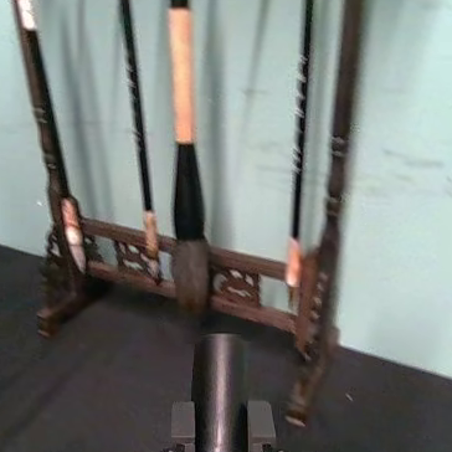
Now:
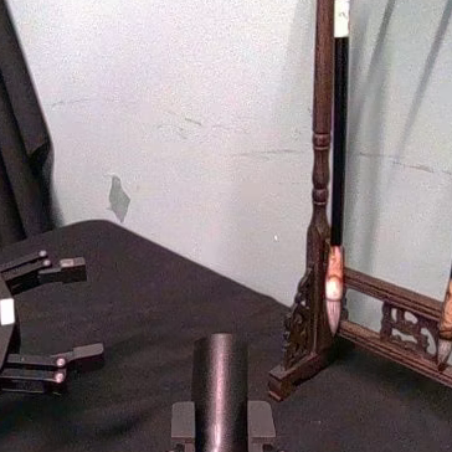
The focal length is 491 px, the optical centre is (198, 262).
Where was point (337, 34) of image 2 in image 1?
[25, 26]
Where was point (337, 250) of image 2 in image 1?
[67, 202]
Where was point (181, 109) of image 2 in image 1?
out of view
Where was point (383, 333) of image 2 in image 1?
[119, 266]
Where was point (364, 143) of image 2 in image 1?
[86, 114]
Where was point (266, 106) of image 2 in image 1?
[6, 85]
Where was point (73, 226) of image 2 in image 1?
out of view
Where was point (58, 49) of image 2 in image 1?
out of view
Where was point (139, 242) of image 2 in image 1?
out of view
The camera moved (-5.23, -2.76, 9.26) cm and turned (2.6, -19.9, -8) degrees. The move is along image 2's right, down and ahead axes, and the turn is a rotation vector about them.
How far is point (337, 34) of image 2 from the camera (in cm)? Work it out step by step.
Match in image 1: (25, 26)
Lens distortion: small
With the camera's turn undone = (25, 26) rotated by (-2.6, 19.9, 8) degrees = (234, 54)
Shift in x = 234 − 337 = -103 px
Pixels from centre = 234 − 198 = 36 px
Depth = (focal length × move right − pixels from centre × move ahead) / shift = (491 × (-5.23) − 36 × 9.26) / (-103) = (-2567.93 − 333.36) / (-103) = -2901.29 / (-103) = 28.2 cm
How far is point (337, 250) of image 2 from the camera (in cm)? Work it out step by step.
Match in image 1: (67, 202)
Lens distortion: small
With the camera's turn undone = (67, 202) rotated by (-2.6, 19.9, 8) degrees = (248, 221)
Shift in x = 248 − 337 = -89 px
Pixels from centre = 248 − 198 = 50 px
Depth = (focal length × move right − pixels from centre × move ahead) / shift = (491 × (-5.23) − 50 × 9.26) / (-89) = (-2567.93 − 463) / (-89) = -3030.93 / (-89) = 34.1 cm
